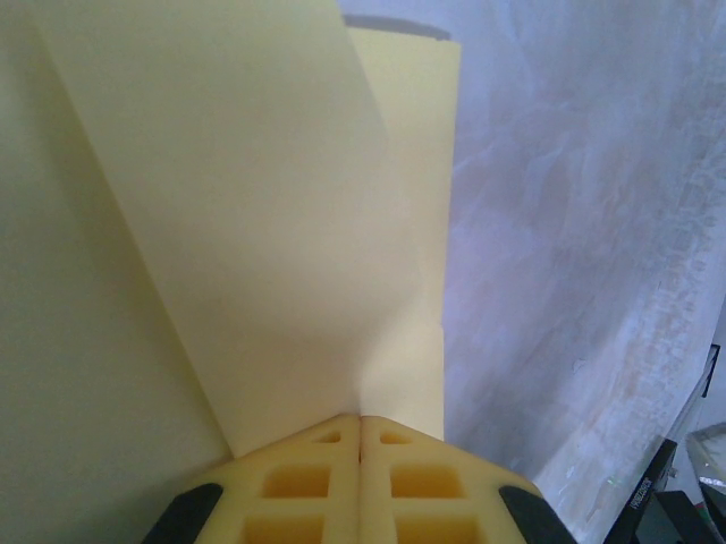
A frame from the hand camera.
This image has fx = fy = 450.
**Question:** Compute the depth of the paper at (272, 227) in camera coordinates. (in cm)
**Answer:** Looks like 6.8 centimetres.

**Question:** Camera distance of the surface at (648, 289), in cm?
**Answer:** It's 24.3 centimetres away.

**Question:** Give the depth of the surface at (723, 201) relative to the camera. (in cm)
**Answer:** The surface at (723, 201) sits about 33.9 centimetres away.

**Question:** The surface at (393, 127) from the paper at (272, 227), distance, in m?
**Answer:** Roughly 0.030 metres.

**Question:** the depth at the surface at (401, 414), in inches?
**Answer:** Roughly 4.1 inches.

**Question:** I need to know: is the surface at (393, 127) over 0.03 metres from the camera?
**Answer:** yes

